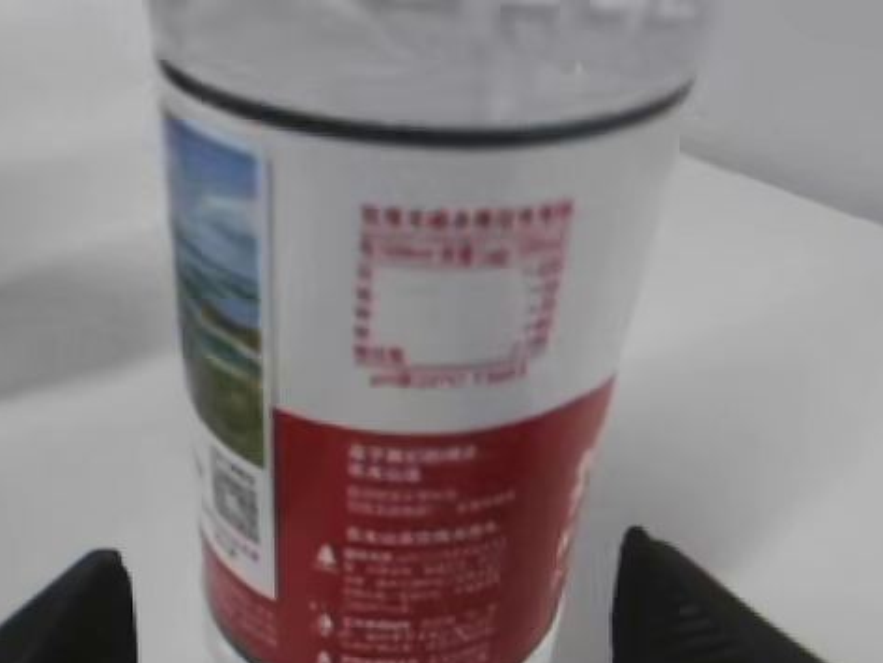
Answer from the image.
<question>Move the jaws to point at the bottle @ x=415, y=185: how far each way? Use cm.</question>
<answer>0.4 to the right, 5.7 up</answer>
